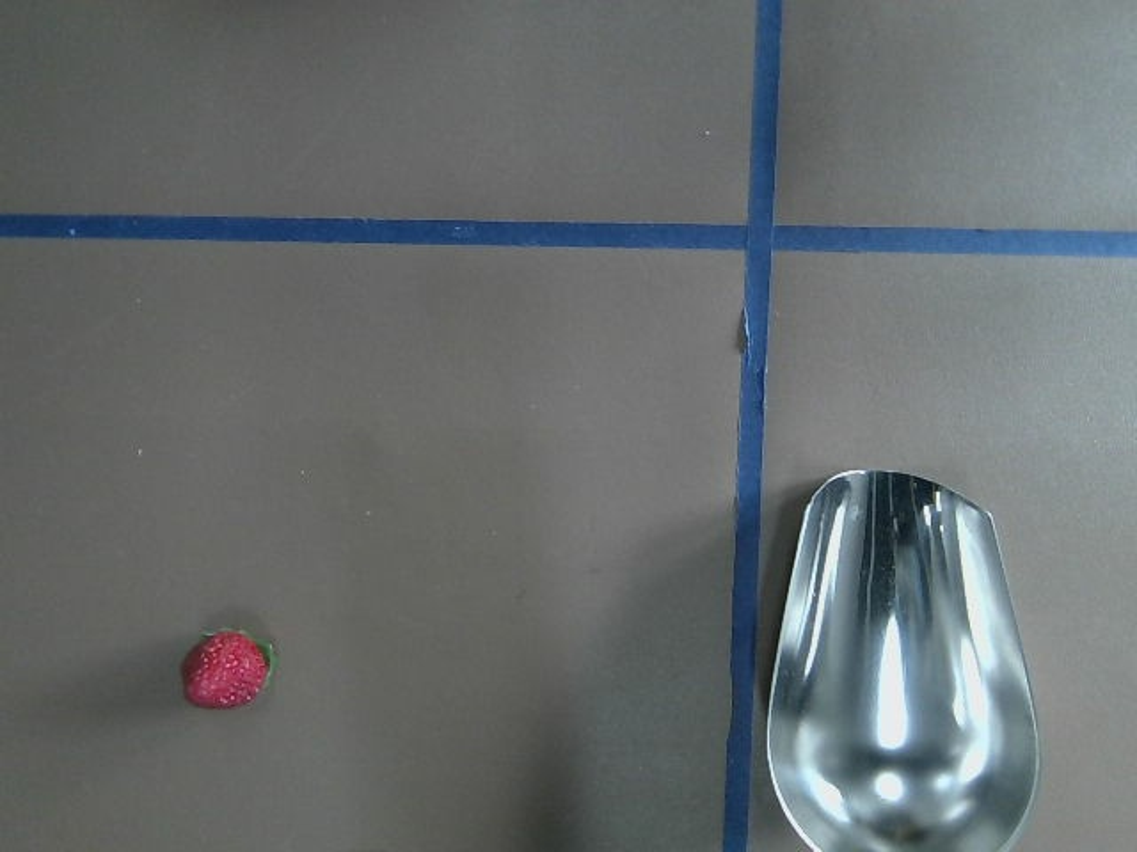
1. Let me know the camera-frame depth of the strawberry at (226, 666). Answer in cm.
32.7 cm
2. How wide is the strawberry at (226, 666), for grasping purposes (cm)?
3.4 cm
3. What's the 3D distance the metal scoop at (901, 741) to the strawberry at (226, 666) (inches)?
10.4 in
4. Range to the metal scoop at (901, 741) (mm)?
313 mm
